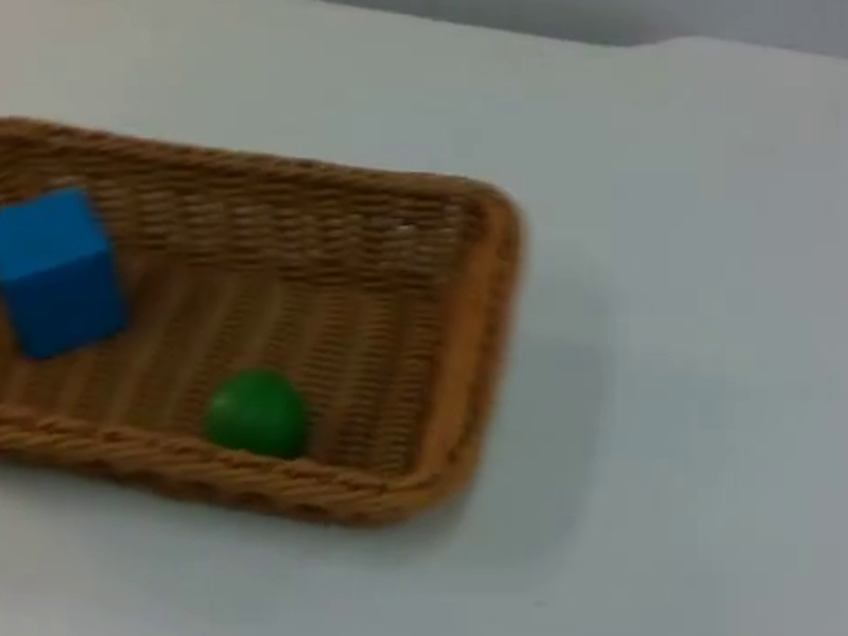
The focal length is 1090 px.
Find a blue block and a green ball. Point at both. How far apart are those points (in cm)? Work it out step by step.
Blue block: pixel (49, 249), depth ≈ 48.8 cm
Green ball: pixel (259, 414), depth ≈ 44.9 cm
Offset in the image plane ≈ 12.1 cm
Depth offset = 48.8 - 44.9 = 3.9 cm
Total distance = √(offset in the image plane² + depth offset²) = √(12.1² + 3.9²) = 12.7 cm
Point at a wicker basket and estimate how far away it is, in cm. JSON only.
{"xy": [359, 283], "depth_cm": 54.8}
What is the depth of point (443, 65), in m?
0.703
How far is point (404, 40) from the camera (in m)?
0.723
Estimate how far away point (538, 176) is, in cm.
62.5
